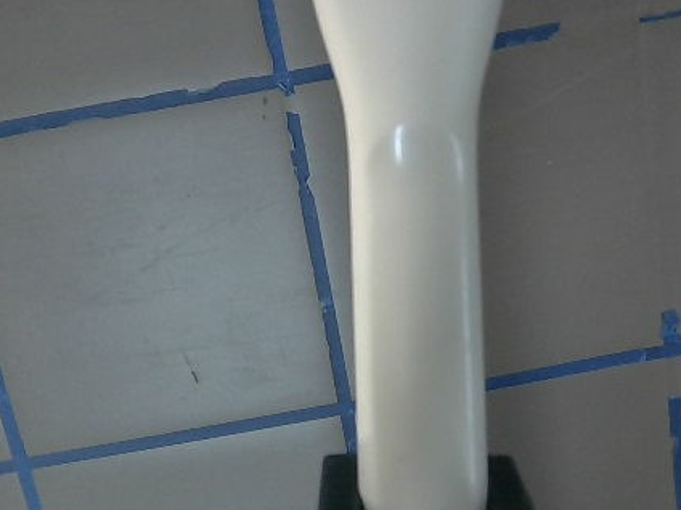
How far is the spot at (657, 412) located from the spot at (330, 71)? (Unit: mm) Leave out the unit. 345
Could you estimate how far the spot at (588, 34) is from the camera? (Unit: mm) Leave out the unit. 480
Is the spot at (0, 363) more than 210 mm from where the picture was taken? Yes
What is the distance between the camera and the spot at (376, 470)? (Unit: mm) Leave out the unit. 130
What's the z-distance of the spot at (479, 93) from the camera? (Unit: mm) Leave out the unit. 130
distance from camera to the spot at (657, 412)? (Unit: mm) Leave out the unit. 549
